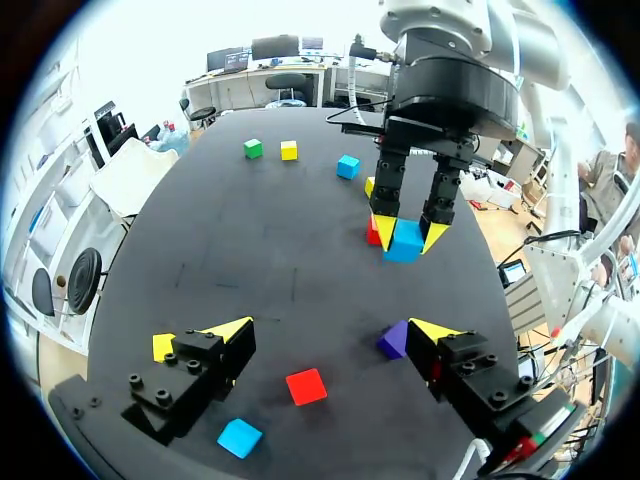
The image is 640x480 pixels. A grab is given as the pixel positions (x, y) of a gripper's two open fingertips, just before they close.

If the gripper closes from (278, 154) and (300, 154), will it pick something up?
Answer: Yes

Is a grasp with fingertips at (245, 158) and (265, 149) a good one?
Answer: Yes

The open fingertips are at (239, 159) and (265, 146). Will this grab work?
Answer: Yes

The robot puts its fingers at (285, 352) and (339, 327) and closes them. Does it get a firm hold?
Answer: No

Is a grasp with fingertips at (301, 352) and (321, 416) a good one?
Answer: Yes

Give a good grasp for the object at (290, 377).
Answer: [[282, 392], [331, 378]]

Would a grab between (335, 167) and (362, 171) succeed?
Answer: Yes

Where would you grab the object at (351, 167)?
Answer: [[334, 167], [361, 176]]

